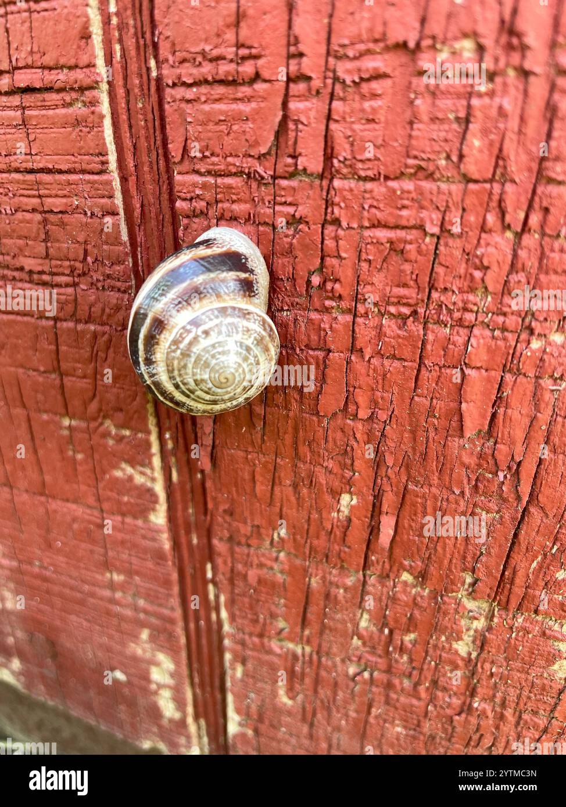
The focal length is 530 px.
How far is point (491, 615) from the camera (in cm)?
10.7
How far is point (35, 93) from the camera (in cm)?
9.3
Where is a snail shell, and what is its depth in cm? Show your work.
Location: (205, 325)
Opposite edges: (190, 412), (223, 227)
Apparent size = sqrt((223 - 190)**2 + (412 - 227)**2) = 188 px
Real size ~ 2.9 cm
Distance from the camera = focal length * real size / apparent size = 530 * 2.9 / 188 = 8.2 cm
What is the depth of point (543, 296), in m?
0.08
